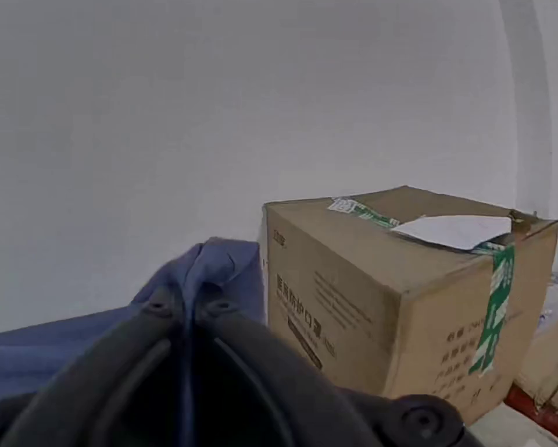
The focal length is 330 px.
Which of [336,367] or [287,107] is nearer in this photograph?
[336,367]

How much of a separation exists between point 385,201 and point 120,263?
0.818m

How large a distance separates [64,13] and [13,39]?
175mm

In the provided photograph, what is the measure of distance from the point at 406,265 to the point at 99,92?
32.81 inches

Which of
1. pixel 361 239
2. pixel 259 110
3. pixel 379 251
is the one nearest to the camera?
pixel 379 251

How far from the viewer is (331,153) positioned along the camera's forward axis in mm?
1036

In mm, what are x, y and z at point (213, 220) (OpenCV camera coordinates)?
(-189, -6, 953)

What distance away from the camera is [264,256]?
1.050m

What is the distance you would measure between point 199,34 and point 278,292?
0.780 metres

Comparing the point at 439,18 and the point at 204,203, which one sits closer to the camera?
the point at 204,203

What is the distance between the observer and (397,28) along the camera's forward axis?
3.361ft

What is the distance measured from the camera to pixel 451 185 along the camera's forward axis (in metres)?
1.272

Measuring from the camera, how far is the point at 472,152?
1.287 metres

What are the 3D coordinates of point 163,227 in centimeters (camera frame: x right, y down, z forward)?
(-32.6, 1.7, 90.3)

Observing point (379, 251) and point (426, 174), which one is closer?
point (379, 251)

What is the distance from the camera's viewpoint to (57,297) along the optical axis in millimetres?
840

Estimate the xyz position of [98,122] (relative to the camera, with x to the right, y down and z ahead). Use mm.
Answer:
(-481, -264, 763)

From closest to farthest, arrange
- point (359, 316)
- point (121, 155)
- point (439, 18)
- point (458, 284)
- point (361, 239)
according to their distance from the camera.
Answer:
point (458, 284)
point (359, 316)
point (361, 239)
point (121, 155)
point (439, 18)

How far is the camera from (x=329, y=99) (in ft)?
3.246

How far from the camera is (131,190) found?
0.844 m

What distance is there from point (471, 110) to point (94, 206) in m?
1.473

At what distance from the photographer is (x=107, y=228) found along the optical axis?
2.775 ft

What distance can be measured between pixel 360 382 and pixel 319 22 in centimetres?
96.9
